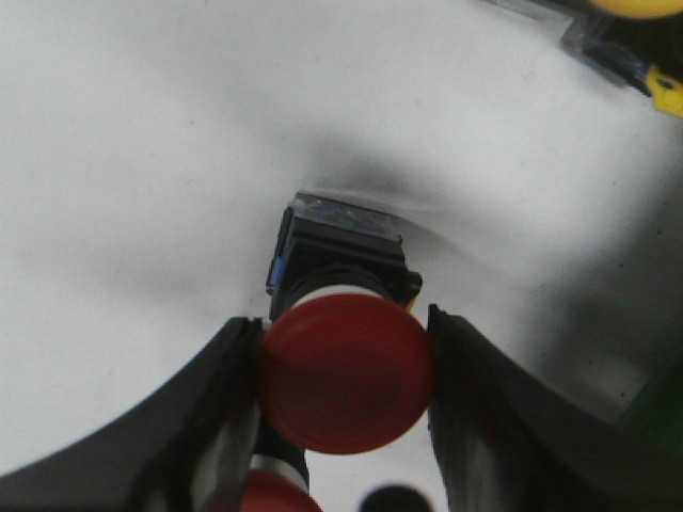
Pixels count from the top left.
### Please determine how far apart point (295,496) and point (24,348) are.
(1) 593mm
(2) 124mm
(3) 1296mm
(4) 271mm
(2)

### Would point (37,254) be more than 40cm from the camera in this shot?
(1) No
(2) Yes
(1)

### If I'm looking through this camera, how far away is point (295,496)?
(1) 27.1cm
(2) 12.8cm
(2)

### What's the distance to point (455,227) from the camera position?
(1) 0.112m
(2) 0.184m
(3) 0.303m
(2)

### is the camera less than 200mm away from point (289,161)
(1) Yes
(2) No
(1)

